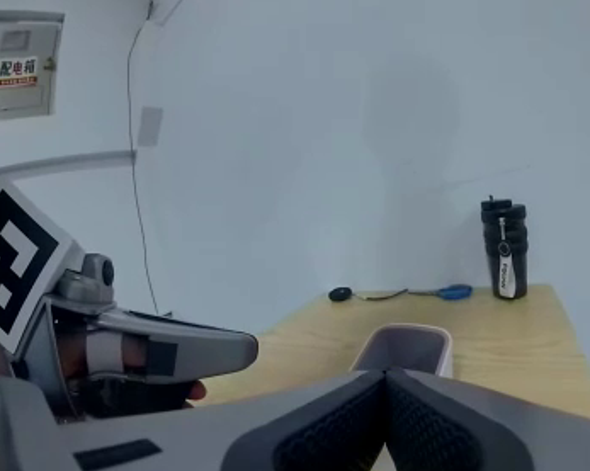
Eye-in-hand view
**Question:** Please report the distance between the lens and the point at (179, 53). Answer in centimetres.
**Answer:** About 103.4cm

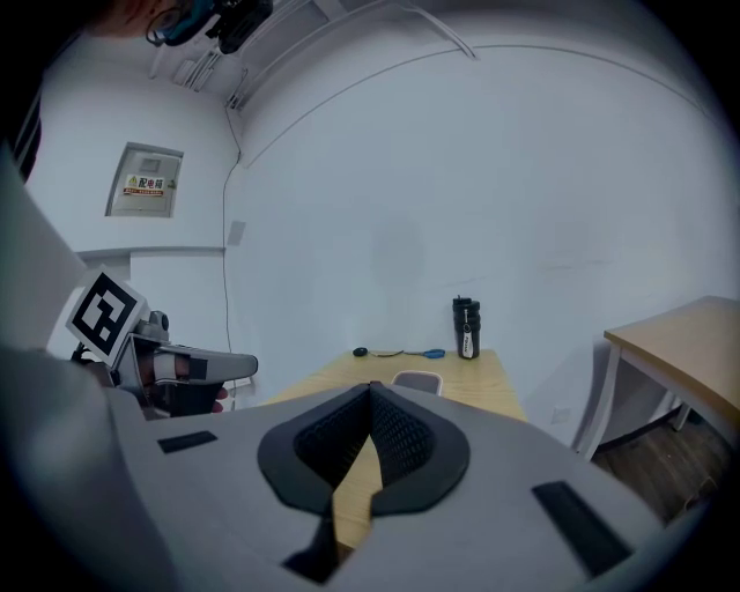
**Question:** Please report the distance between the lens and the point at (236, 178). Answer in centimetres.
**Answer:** About 97.8cm

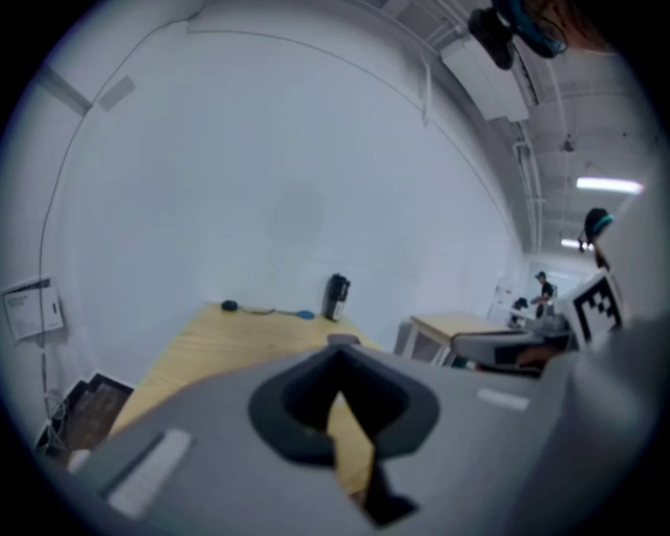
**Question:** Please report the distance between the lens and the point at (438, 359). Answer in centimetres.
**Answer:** About 137.5cm

